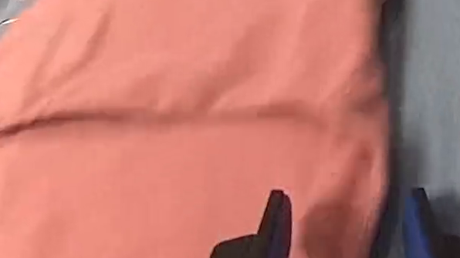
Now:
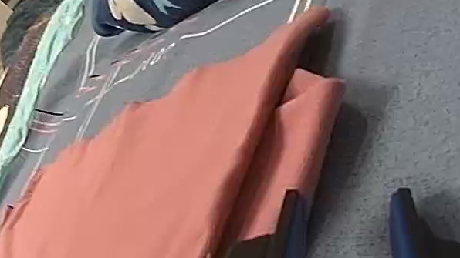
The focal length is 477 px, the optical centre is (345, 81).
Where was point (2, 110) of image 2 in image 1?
out of view
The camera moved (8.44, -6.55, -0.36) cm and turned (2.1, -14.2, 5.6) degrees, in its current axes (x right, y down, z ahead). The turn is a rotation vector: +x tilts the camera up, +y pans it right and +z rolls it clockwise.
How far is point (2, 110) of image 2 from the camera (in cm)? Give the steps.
Match in image 1: out of view, so can't triangulate
Depth ≈ 84.4 cm
